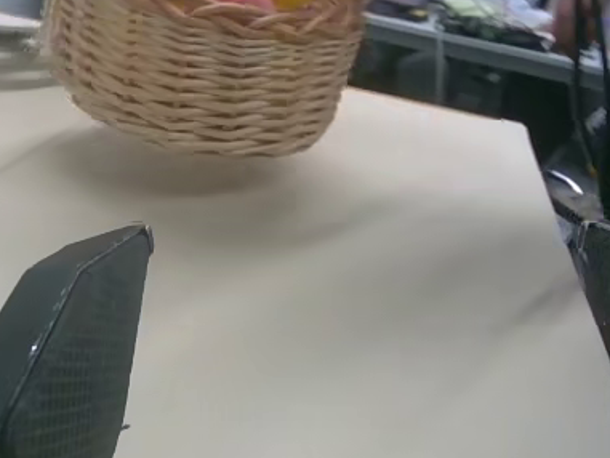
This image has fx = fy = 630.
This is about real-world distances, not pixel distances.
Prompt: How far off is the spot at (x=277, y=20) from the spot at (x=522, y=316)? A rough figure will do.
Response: 22 cm

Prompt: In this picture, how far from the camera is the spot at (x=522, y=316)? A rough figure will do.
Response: 37 cm

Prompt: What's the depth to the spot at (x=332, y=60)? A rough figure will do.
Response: 40 cm

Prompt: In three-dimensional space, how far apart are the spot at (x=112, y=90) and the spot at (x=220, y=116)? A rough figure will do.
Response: 7 cm

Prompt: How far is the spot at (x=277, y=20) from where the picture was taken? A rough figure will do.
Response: 36 cm

